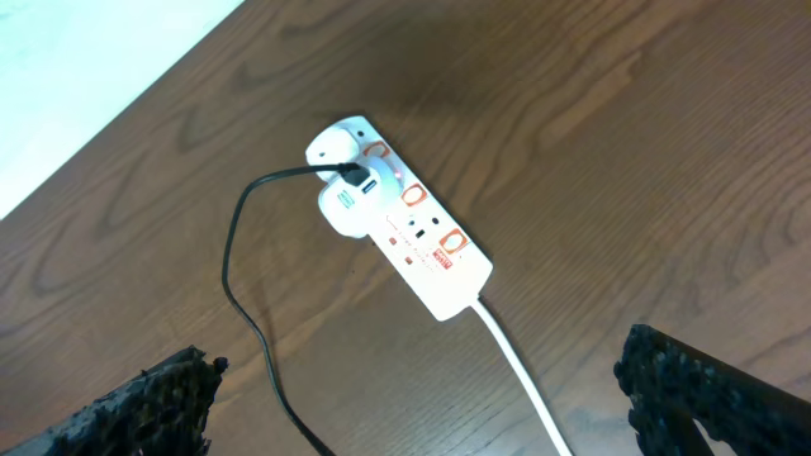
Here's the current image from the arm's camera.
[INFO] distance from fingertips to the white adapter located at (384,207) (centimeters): 26
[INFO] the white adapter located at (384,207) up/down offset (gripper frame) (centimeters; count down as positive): 6
